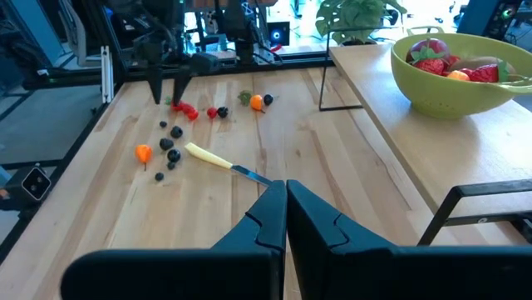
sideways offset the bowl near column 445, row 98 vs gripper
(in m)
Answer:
right by 0.182 meters
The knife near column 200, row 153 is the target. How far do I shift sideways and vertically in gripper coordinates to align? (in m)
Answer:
left by 0.132 meters, down by 0.132 meters
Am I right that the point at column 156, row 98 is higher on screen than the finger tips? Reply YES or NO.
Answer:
YES
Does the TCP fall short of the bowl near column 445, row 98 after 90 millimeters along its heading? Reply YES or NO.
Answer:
YES
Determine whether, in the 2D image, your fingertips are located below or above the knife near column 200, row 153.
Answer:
below
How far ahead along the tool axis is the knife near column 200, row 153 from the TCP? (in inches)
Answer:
14.9 inches
